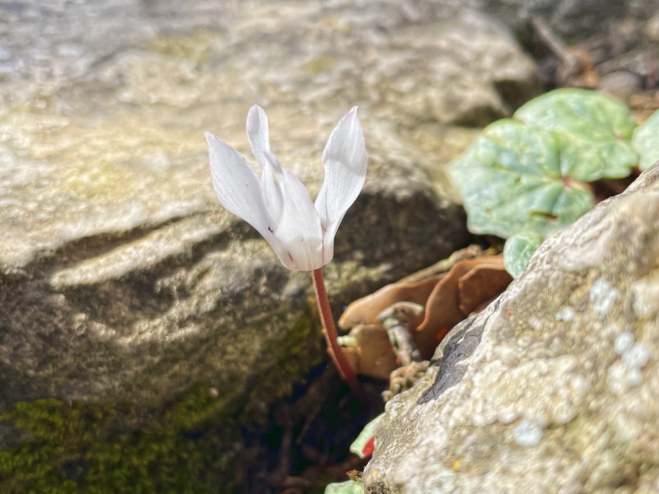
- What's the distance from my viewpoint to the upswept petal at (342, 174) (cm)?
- Close to 10.7 cm.
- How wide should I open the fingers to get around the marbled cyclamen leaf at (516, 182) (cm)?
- Looks like 2.8 cm.
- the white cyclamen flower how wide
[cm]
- Maybe 2.5 cm.
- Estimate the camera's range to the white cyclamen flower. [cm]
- It's roughly 10.1 cm from the lens.
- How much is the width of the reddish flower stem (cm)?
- Probably around 0.2 cm.
